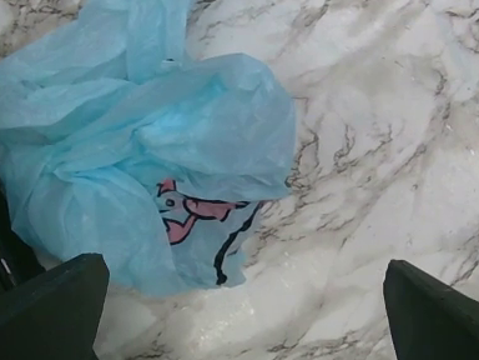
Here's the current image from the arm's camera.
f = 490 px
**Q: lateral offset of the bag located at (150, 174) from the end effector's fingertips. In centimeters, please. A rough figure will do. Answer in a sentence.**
Measured sideways from the fingers, the position of the bag located at (150, 174) is 6cm left.

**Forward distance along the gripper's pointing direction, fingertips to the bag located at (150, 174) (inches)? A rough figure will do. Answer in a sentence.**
To be level with the bag located at (150, 174), the gripper must still advance 5in.

